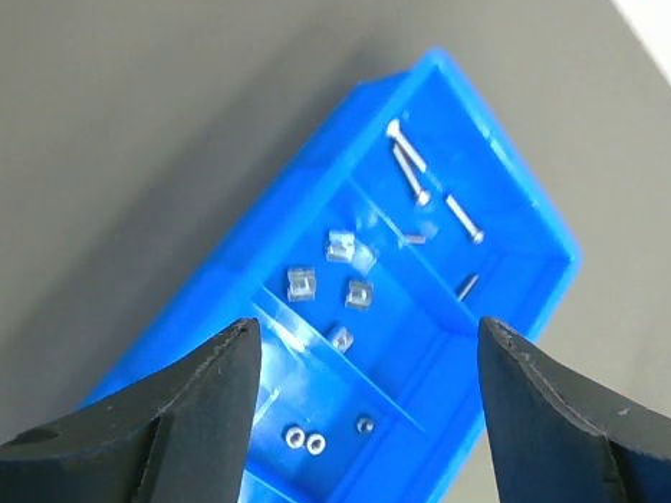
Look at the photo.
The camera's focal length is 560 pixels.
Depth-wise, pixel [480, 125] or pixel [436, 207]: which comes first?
Pixel [480, 125].
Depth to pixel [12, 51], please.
29.8cm.
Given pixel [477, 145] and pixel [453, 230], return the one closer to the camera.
Pixel [477, 145].
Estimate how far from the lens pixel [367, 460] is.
40.7cm.
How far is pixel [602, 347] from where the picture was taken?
57.2cm.
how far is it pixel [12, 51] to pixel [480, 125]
26.7cm.
